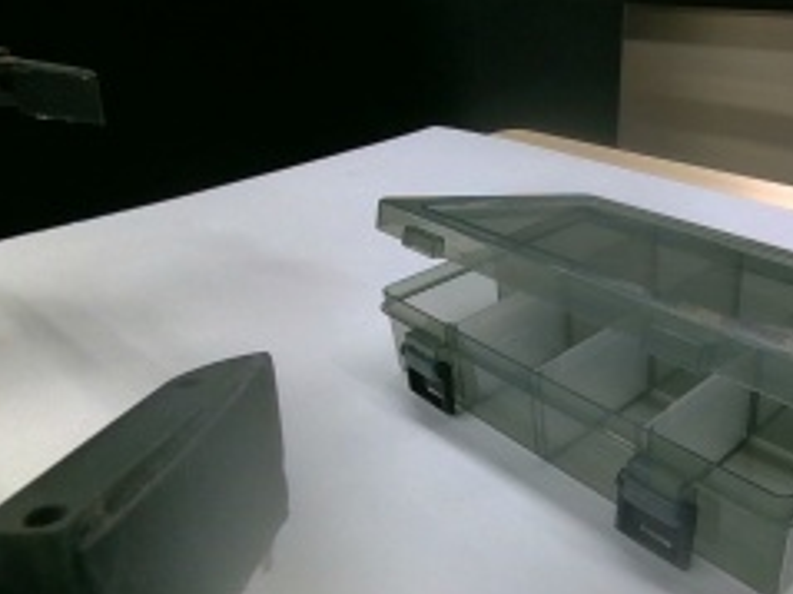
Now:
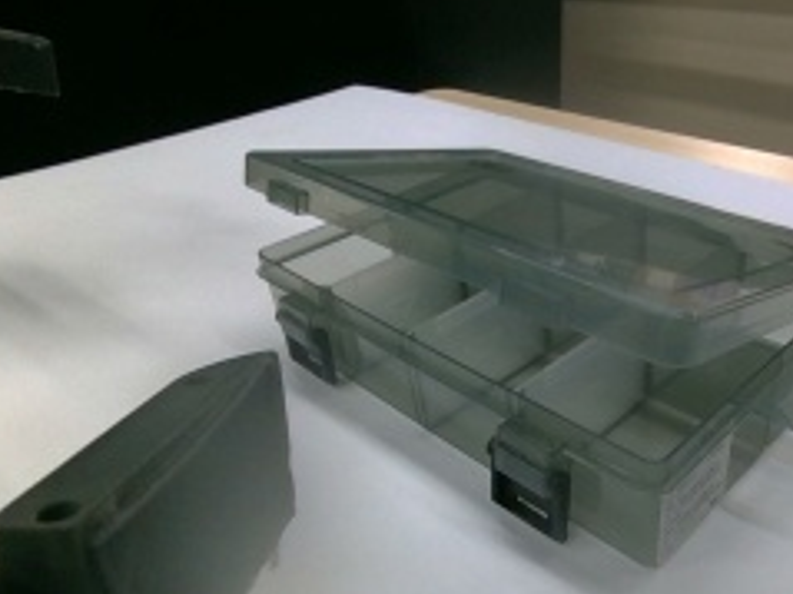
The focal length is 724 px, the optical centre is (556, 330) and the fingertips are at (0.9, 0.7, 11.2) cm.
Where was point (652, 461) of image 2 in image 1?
[781, 496]
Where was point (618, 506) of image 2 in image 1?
[739, 538]
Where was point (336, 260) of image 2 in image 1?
[452, 296]
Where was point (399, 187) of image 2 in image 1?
[509, 229]
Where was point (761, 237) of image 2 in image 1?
out of view
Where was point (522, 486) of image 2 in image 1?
[650, 516]
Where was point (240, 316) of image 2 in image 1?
[350, 349]
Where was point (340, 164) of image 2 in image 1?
[461, 209]
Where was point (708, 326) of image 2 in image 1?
out of view
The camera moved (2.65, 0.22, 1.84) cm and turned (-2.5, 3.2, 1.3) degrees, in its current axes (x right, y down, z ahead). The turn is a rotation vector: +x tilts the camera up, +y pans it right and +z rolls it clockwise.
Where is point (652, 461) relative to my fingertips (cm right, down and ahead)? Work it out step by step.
In image 1: (781, 496)
Lens distortion: small
Corrected for the turn = (781, 496) rotated by (2.5, -3.2, -1.3) degrees = (739, 456)
Disparity in x = 739 - 652 = 87 px
Pixels from centre = 739 - 556 = 183 px
Depth = (focal length * move right - pixels from centre * move ahead) / disparity = (724 * 2.65 - 183 * 1.84) / 87 = (1918.6 - 336.72) / 87 = 1581.88 / 87 = 18.2 cm
Right of the camera = (x - centre x) * depth / focal length = (652 - 556) * 18.2 / 724 = 2.4 cm
Down from the camera = (y - centre y) * depth / focal length = (461 - 330) * 18.2 / 724 = 3.3 cm
Offset = (right, down, depth) - fingertips = (2.4, 3.3, 18.2) - (0.9, 0.7, 11.2) = (1.5, 2.6, 7.0) cm
Between the fingers? no
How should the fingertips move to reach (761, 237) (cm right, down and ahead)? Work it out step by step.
In image 1: out of view, so can't triangulate
Depth ~ 27.6 cm
Right of the camera = (x - centre x) * depth / focal length = (761 - 556) * 27.6 / 724 = 7.8 cm
Down from the camera = (y - centre y) * depth / focal length = (237 - 330) * 27.6 / 724 = -3.5 cm
Offset = (right, down, depth) - fingertips = (7.8, -3.5, 27.6) - (0.9, 0.7, 11.2) = (6.9, -4.2, 16.4) cm
Between the fingers? no
